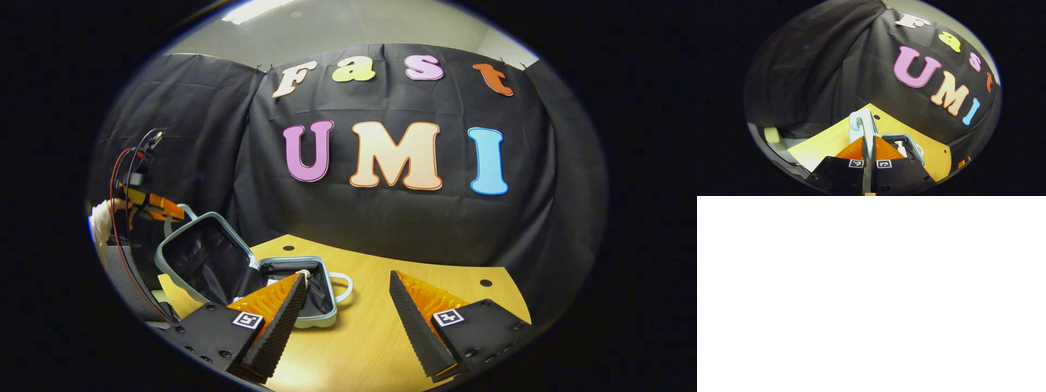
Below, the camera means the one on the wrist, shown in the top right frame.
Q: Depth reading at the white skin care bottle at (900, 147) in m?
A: 0.404
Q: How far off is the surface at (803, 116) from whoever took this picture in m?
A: 0.633
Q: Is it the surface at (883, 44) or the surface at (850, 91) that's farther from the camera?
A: surface at (850, 91)
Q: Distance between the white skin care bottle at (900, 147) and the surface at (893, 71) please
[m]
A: 0.579
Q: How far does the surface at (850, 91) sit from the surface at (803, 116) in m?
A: 0.562
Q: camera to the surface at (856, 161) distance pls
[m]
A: 0.062
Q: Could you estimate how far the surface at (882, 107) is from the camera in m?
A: 0.773
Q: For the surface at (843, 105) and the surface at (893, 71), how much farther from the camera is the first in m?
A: 0.281
